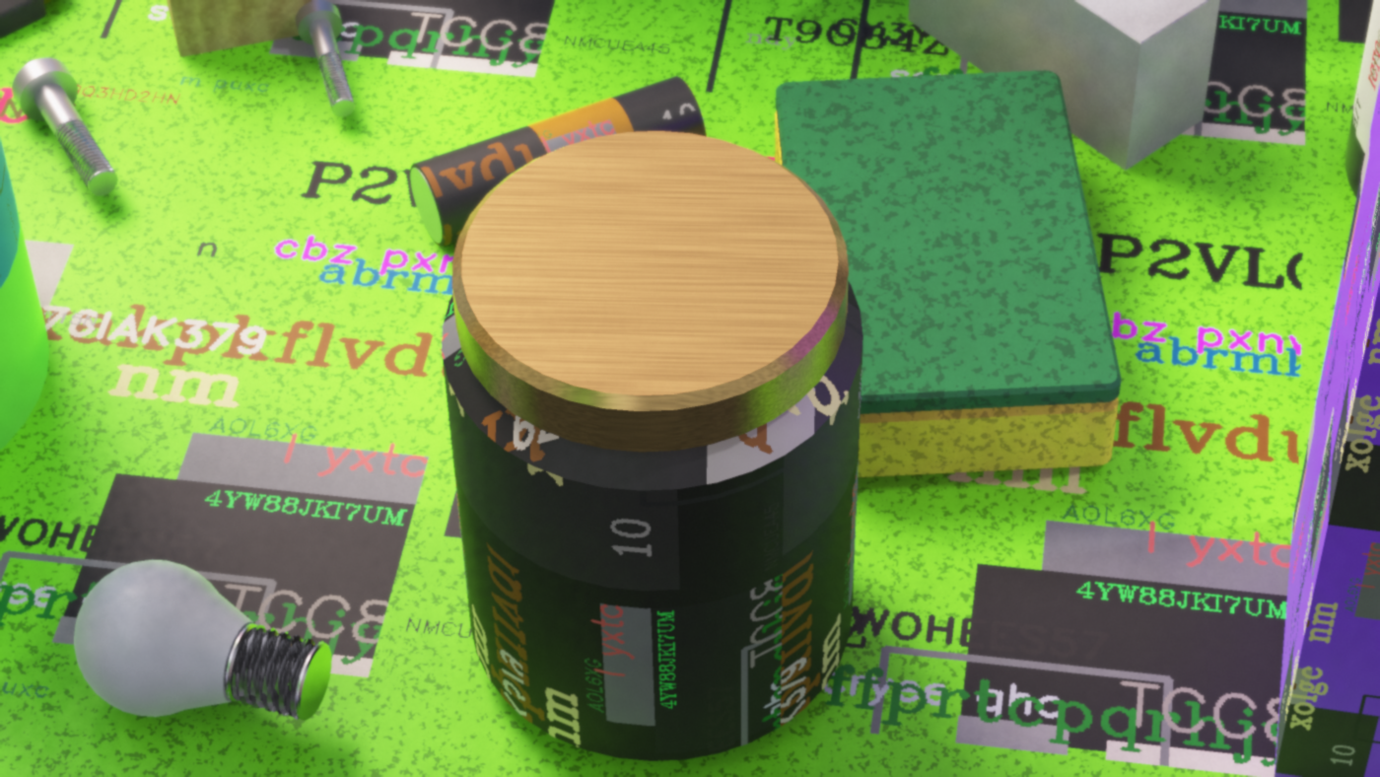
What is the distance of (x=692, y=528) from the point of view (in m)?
0.572

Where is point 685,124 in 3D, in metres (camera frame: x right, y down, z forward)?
(-0.001, -0.064, 0.740)

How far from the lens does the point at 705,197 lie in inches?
23.12

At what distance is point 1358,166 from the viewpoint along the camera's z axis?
738 millimetres

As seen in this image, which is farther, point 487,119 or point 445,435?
point 487,119

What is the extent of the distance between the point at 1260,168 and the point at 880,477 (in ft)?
0.458

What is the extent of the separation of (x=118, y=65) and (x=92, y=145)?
0.143 ft

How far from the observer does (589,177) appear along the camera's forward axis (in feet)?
1.940

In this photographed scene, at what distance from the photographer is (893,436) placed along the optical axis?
26.46 inches

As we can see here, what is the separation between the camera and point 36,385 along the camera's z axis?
0.702 m

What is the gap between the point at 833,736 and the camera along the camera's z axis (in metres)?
0.635

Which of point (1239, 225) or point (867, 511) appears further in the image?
point (1239, 225)

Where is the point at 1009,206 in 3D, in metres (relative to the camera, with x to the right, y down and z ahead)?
(0.073, -0.042, 0.703)

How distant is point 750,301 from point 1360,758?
16.1 cm

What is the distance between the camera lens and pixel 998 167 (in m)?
0.712

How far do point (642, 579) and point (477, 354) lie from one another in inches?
2.13

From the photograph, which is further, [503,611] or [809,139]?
[809,139]
